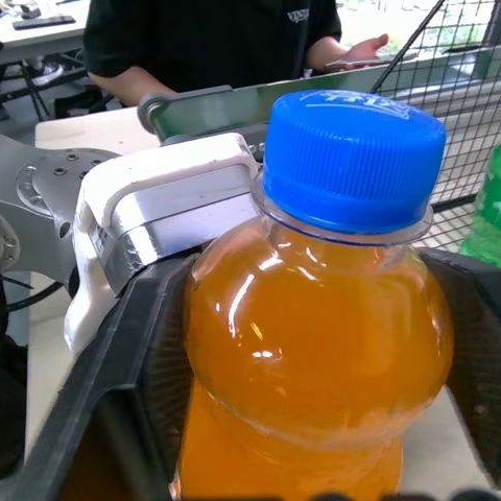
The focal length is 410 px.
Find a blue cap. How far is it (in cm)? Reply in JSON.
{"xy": [353, 159], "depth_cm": 5.8}
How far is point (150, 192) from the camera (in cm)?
11.3
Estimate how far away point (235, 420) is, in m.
0.09
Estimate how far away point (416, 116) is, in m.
0.07
